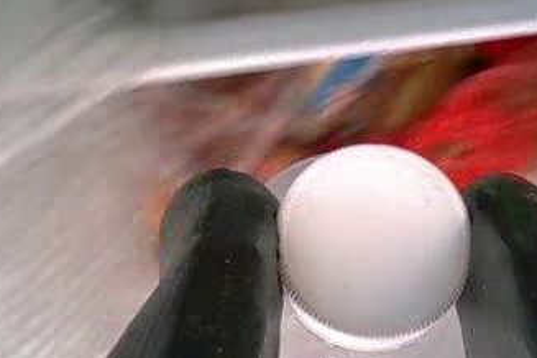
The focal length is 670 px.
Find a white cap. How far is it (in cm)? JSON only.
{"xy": [373, 220], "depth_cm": 9.4}
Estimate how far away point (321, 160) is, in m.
0.097
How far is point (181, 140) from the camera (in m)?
0.411
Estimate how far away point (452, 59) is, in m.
0.515
